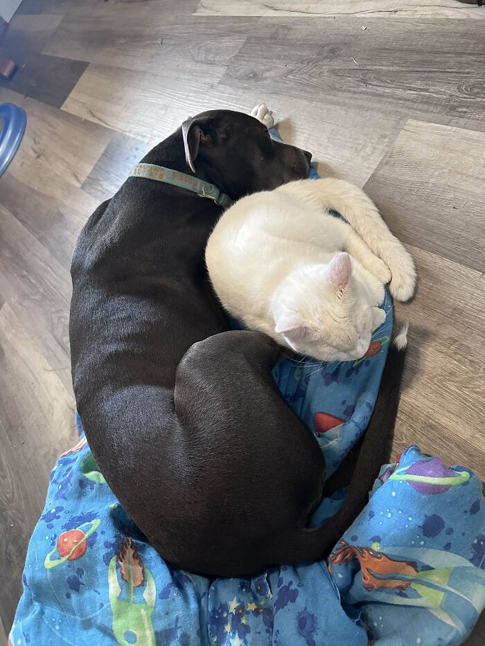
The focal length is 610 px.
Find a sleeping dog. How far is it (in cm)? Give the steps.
Position in the image: (197, 370)
Edge pixels: (152, 151), (239, 574)
Size in pixels = sqrt((239 - 152)**2 + (574 - 151)**2) = 432 px
True size ~ 61.4 cm
Distance from the camera = focal length * true size / size in pixels = 610 * 61.4 / 432 = 86.7 cm
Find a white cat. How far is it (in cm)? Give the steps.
Position in the image: (310, 266)
Edge pixels: (210, 237), (409, 297)
Size in pixels = sqrt((409 - 210)**2 + (297 - 237)**2) = 208 px
True size ~ 32.3 cm
Distance from the camera = focal length * true size / size in pixels = 610 * 32.3 / 208 = 94.7 cm
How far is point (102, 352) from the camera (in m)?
0.924
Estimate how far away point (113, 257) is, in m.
1.010
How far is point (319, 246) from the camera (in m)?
0.984
